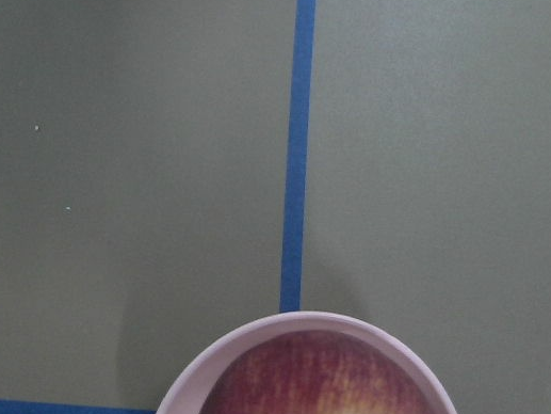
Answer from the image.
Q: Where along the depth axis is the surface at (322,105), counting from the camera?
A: about 0.25 metres
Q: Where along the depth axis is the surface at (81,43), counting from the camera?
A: about 0.25 metres
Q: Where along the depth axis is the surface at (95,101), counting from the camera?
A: about 0.25 metres
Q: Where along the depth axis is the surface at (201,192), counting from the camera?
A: about 0.24 metres
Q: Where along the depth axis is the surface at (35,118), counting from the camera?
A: about 0.24 metres
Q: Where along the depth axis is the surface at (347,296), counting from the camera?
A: about 0.24 metres
